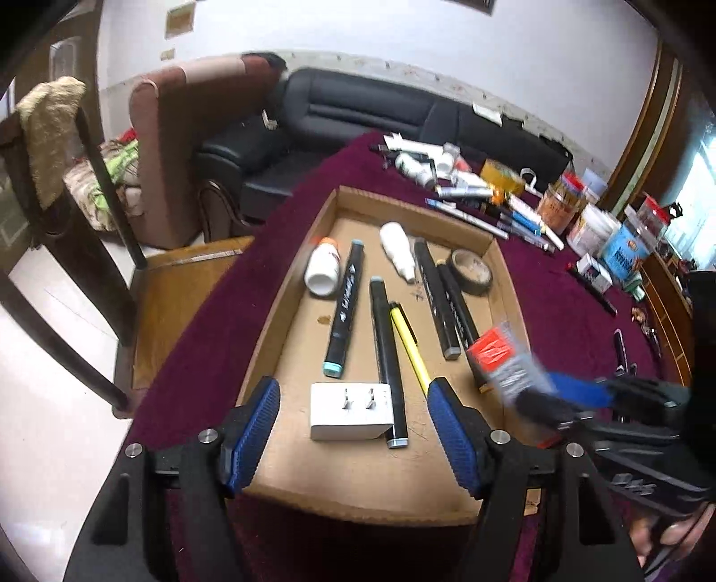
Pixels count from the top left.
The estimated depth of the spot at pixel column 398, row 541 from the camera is 0.131 meters.
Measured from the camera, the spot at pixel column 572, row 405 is 0.108 meters away.
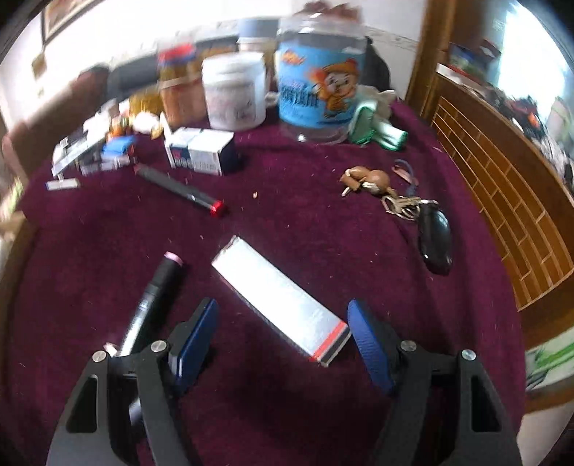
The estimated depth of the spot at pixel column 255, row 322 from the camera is 0.141 meters.
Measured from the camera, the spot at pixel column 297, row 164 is 0.240 meters away.
